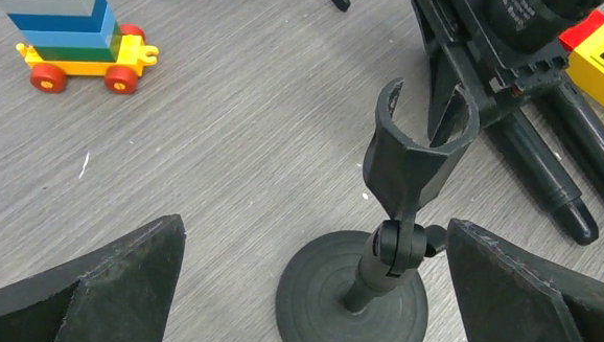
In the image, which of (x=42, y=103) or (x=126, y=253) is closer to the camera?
(x=126, y=253)

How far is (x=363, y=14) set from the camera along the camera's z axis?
46.6 cm

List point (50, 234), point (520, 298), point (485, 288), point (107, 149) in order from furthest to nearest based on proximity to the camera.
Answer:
point (107, 149), point (50, 234), point (485, 288), point (520, 298)

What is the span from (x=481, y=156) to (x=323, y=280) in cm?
18.3

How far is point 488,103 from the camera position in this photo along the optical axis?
31.0cm

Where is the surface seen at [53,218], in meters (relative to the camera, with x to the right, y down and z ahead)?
(-0.198, 0.038, 0.368)

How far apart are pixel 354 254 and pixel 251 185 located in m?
0.104

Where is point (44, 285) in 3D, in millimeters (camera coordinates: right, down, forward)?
(-50, 22, 90)

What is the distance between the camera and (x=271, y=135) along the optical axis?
40.4 centimetres

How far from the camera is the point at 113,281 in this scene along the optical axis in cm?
10.1

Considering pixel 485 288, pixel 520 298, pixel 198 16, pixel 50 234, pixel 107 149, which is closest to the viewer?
pixel 520 298

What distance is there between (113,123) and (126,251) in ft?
1.066

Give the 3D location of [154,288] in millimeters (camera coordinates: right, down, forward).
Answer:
(-40, 32, 125)

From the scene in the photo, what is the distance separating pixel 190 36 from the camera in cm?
44.8

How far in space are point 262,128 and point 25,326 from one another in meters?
0.340

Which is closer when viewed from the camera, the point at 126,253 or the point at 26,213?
the point at 126,253

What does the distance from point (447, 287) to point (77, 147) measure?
1.081ft

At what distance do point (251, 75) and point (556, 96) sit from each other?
0.280 m

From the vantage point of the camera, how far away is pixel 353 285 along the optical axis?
314mm

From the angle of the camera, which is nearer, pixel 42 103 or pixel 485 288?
pixel 485 288

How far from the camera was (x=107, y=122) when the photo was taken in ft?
1.328

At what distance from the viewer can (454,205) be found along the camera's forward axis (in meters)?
0.380

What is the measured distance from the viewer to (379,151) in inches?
6.58
